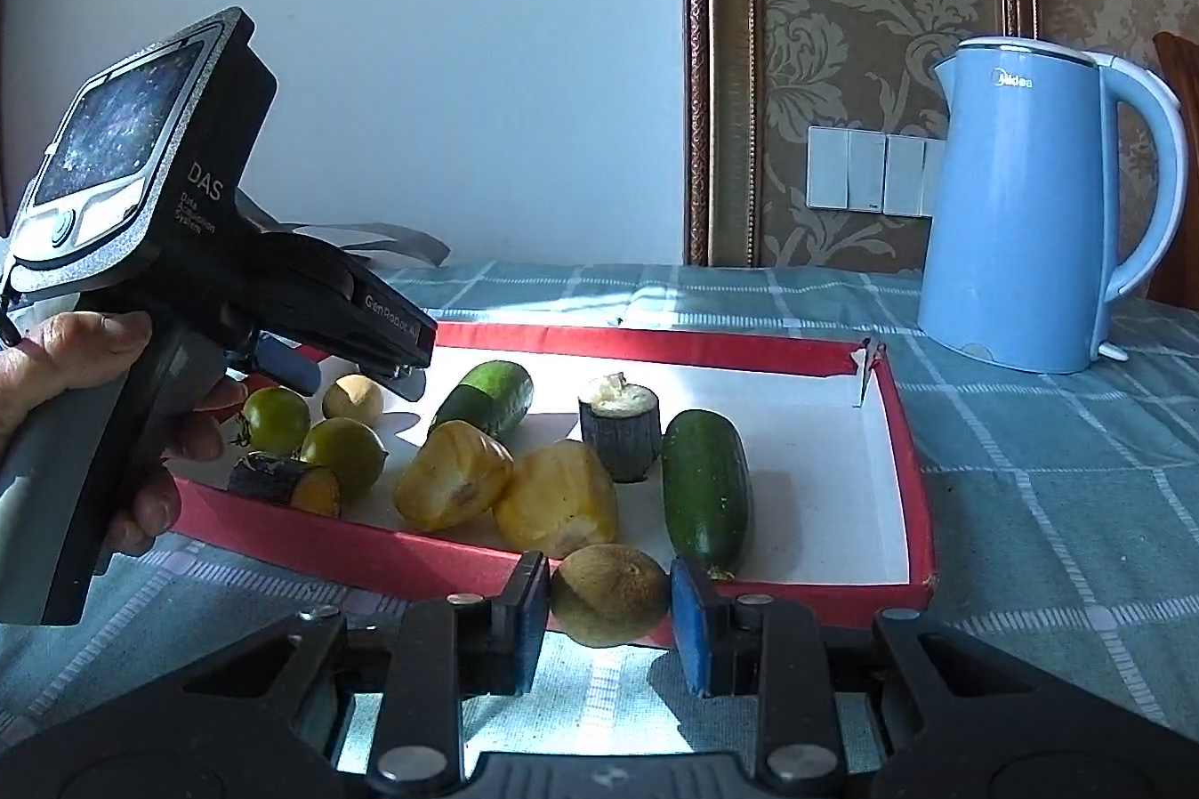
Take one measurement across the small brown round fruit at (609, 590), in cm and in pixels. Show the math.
Actual span: about 2.3 cm
Endpoints: (609, 544), (609, 646)
Span in pixels = 646 - 544 = 102 px
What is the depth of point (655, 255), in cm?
75.0
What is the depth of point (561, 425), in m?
0.324
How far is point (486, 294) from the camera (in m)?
0.559
